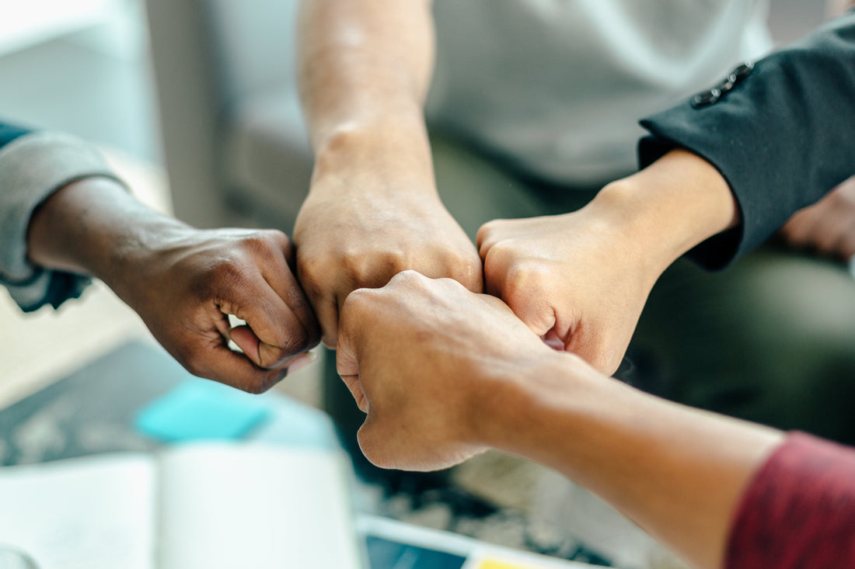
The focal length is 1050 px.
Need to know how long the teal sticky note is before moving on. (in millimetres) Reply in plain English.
Around 78 mm, longest side.
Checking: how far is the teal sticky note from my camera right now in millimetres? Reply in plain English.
The camera is 617 mm from the teal sticky note.
